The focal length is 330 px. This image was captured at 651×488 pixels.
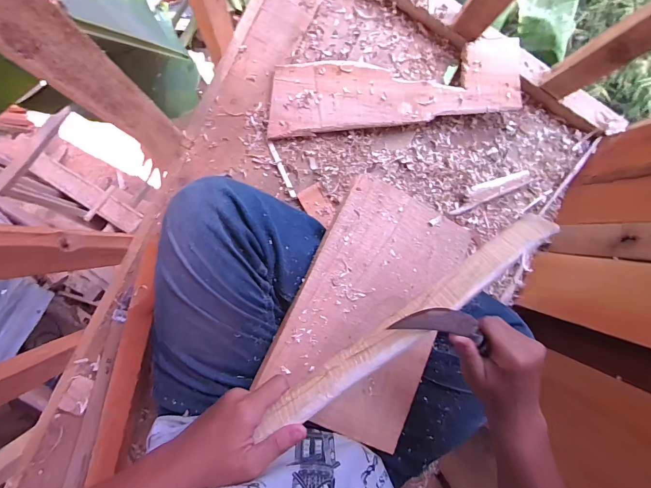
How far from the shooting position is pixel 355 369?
0.306 meters

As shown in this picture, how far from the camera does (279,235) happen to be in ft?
1.344

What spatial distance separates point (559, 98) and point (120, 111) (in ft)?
2.414

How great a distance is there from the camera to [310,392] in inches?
12.42

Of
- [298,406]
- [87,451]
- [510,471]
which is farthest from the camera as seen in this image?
[87,451]

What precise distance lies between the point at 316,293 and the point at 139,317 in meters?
0.327

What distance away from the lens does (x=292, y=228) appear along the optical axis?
1.444ft

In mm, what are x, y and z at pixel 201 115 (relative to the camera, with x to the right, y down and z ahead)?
(-217, -224, 586)

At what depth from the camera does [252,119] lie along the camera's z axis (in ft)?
1.955

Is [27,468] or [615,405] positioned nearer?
[615,405]

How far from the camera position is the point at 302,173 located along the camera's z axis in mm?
616

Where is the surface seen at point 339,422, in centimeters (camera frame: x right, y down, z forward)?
(1.8, 22.3, 41.0)

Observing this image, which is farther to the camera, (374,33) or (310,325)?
(374,33)

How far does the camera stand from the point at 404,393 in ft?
1.465

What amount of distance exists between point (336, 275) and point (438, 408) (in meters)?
0.242

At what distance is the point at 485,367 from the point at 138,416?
0.597 meters

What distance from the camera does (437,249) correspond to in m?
0.483

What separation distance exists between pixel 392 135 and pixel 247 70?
28.8cm

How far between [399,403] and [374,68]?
560mm

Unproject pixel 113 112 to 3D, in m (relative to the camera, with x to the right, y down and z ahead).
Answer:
(-0.240, -0.149, 0.383)

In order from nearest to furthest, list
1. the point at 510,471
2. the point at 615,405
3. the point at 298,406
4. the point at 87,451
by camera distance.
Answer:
the point at 298,406, the point at 510,471, the point at 615,405, the point at 87,451

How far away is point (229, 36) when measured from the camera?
1.904 feet

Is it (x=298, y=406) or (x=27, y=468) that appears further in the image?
(x=27, y=468)
